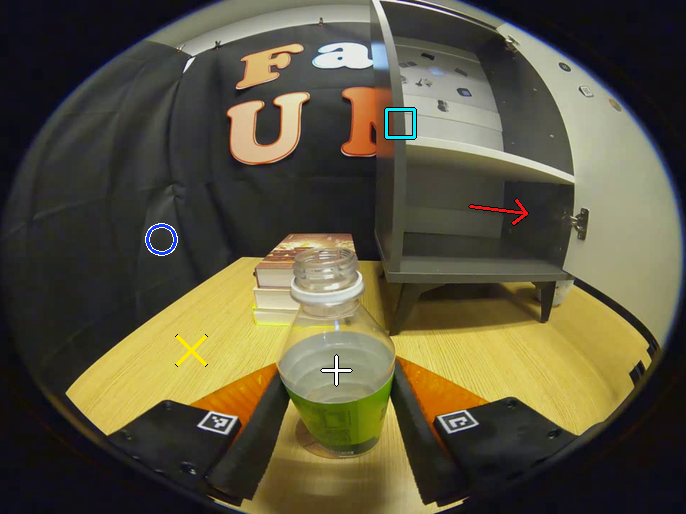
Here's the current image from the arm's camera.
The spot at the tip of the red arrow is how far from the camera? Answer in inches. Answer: 17.2 inches from the camera.
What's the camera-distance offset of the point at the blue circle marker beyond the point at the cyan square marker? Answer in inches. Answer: By about 17.5 inches.
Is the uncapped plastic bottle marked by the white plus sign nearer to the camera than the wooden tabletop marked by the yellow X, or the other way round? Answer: The uncapped plastic bottle, it seems.
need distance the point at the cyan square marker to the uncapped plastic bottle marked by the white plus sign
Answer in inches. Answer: Straight line: 11.5 inches.
